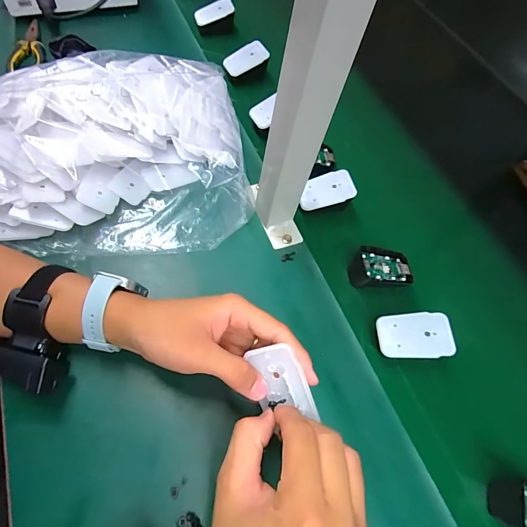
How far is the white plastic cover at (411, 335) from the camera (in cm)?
35.0
